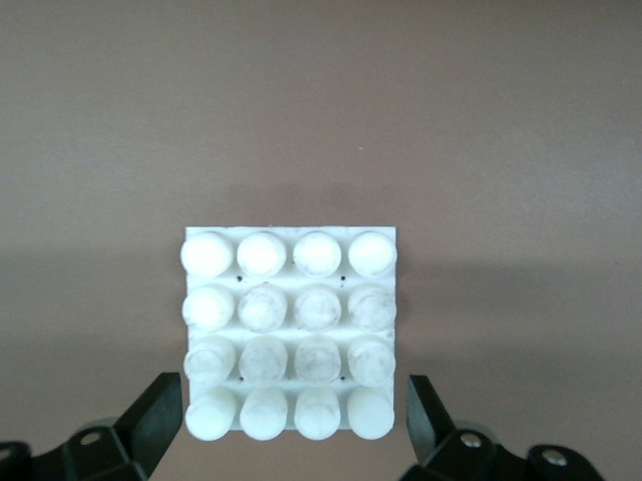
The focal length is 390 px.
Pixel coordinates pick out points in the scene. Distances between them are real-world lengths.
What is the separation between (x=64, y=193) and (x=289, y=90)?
0.15 metres

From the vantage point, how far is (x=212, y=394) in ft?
0.76

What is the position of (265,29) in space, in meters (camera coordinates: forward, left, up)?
(0.233, 0.035, 0.129)

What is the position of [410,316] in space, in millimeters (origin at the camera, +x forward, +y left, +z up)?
(244, -55, -47)

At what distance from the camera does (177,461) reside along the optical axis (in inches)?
9.66

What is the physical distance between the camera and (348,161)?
0.24 metres

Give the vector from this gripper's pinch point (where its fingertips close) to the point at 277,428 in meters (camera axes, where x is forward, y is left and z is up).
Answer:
(0.062, 0.016, -0.049)

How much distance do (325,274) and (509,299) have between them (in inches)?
4.66

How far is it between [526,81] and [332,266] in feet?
0.54

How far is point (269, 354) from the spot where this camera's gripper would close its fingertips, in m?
0.07

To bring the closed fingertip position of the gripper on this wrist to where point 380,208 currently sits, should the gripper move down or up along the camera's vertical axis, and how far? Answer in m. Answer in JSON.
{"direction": "up", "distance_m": 0.080}

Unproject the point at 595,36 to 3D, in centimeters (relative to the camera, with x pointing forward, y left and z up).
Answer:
(23.6, -16.6, 12.6)

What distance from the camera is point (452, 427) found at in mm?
114

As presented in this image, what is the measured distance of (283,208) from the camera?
0.785 ft

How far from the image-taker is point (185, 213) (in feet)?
0.78

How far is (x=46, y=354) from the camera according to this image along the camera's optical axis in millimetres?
241

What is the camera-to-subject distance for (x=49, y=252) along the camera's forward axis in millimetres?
238

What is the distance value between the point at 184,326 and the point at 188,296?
30mm

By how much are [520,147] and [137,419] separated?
243 mm

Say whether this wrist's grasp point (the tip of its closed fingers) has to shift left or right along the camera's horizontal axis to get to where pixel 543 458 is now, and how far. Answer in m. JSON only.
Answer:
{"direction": "right", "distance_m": 0.065}

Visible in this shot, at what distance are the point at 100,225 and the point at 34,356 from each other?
0.303 feet

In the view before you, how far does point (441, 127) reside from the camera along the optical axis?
237 mm
